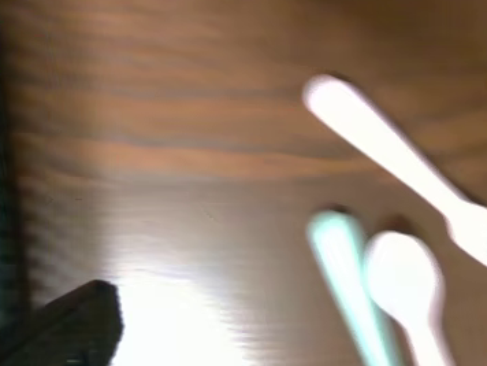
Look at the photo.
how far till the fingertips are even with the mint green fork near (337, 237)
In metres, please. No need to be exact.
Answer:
0.13
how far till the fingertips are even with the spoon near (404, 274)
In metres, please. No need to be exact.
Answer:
0.13
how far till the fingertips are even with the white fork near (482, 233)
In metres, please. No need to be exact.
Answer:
0.14
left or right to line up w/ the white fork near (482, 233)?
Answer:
right
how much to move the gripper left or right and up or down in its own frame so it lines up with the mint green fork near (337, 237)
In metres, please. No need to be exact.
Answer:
right 0.02, down 0.07
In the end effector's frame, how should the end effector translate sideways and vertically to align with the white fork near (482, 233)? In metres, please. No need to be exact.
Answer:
right 0.10, down 0.07
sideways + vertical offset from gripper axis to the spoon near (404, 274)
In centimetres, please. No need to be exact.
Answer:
right 6, down 9
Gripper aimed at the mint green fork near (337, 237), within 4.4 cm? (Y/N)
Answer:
N
